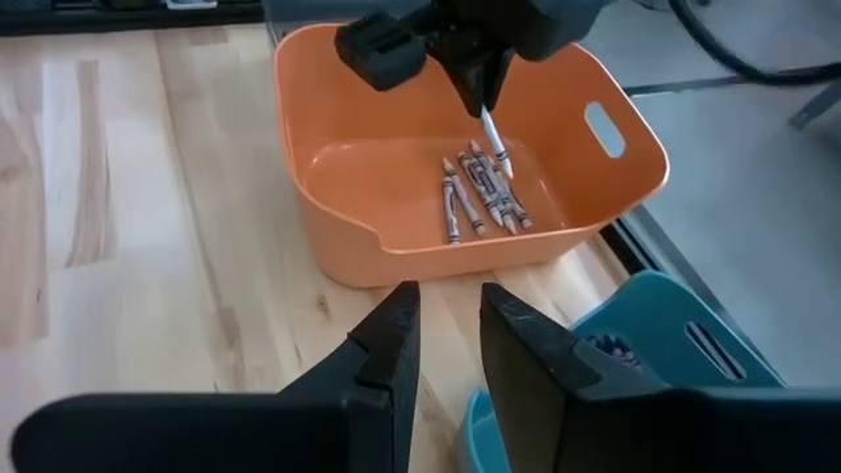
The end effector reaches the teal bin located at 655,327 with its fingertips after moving 17.0 cm right, 12.5 cm down and 18.2 cm forward.
